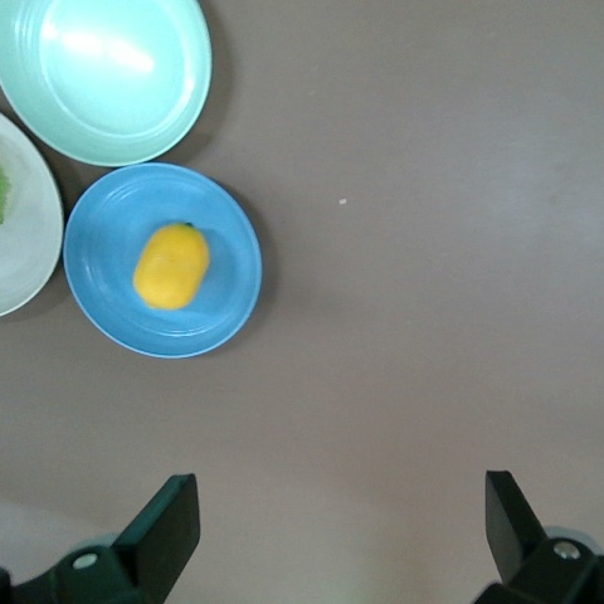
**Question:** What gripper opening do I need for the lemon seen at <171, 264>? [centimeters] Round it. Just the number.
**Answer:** 6

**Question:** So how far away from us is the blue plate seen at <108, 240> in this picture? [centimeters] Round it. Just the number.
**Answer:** 49

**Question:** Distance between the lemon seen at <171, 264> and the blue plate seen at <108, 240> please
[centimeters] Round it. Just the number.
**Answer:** 9

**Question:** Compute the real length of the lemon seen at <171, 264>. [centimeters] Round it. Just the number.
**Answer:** 8

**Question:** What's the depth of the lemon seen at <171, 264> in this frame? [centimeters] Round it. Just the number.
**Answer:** 45

